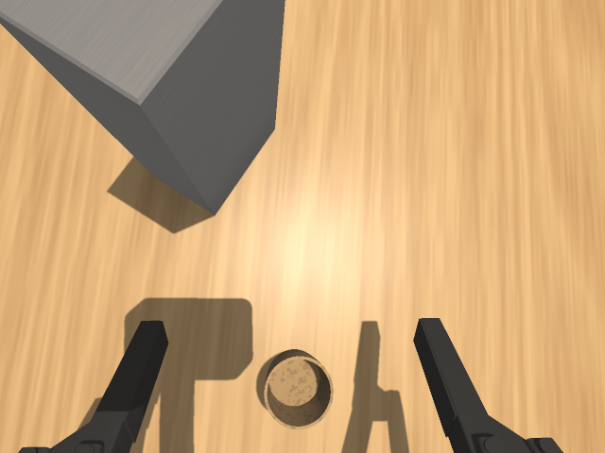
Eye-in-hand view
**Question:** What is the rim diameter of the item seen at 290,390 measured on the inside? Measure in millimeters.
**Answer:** 28

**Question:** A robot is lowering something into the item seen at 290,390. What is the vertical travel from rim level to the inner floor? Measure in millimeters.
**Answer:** 24

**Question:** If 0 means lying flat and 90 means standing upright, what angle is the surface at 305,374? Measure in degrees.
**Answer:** 0

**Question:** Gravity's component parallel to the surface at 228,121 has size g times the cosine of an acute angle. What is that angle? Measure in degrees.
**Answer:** 0

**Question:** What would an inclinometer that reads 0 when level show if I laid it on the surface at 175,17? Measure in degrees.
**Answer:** 0

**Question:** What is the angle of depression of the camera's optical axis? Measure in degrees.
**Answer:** 79

